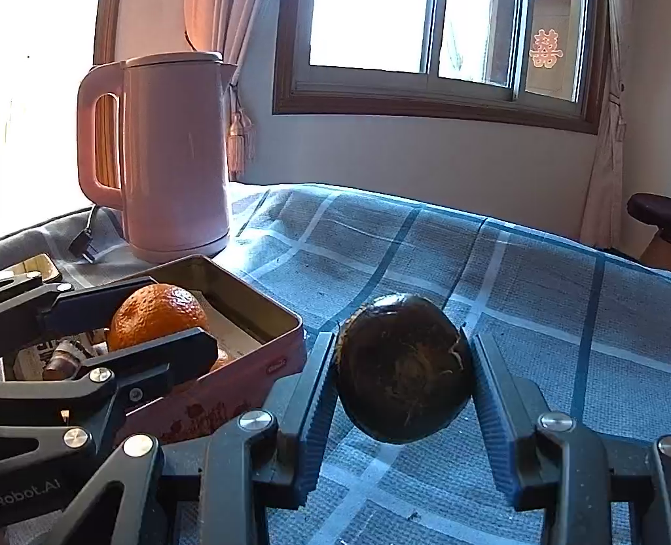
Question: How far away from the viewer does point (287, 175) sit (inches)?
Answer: 48.8 inches

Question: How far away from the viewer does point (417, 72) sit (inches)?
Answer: 52.7 inches

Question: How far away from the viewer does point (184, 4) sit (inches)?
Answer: 34.4 inches

